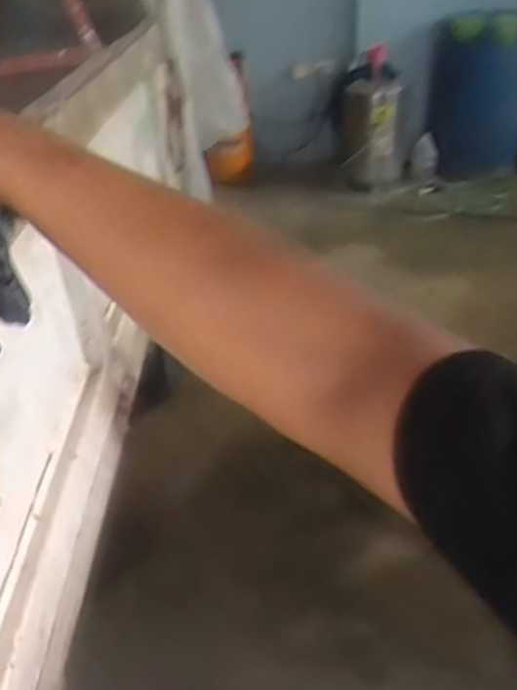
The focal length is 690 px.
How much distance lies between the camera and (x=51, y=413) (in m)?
0.80

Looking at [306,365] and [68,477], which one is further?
[68,477]

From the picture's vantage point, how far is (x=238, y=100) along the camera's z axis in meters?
2.83

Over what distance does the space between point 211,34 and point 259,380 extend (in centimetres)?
261.6

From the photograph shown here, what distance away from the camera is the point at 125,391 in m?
0.99

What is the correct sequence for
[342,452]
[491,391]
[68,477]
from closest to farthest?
[491,391], [342,452], [68,477]

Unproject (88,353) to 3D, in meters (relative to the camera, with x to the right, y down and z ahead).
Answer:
(-0.242, 0.013, 0.965)

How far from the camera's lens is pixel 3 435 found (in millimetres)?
690

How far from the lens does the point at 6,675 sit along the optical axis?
0.55 meters

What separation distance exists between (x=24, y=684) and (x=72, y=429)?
0.33 m

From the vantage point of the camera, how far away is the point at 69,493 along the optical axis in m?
0.76

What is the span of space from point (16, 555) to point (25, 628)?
7.7 centimetres

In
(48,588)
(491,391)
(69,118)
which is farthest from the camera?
(69,118)

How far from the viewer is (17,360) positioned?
2.402 feet

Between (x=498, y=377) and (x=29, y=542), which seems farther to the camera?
(x=29, y=542)

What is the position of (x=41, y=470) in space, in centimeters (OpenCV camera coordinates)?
(-24.1, 14.0, 74.4)

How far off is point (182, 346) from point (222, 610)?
6.724 feet

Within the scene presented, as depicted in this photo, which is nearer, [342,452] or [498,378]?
[498,378]

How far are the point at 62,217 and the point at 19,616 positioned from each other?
0.40 m

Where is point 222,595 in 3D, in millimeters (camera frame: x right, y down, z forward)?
(-118, 832, 2217)

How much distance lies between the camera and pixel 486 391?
28.8 centimetres

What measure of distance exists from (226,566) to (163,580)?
0.746 feet

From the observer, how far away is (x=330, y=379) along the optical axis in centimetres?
35.2
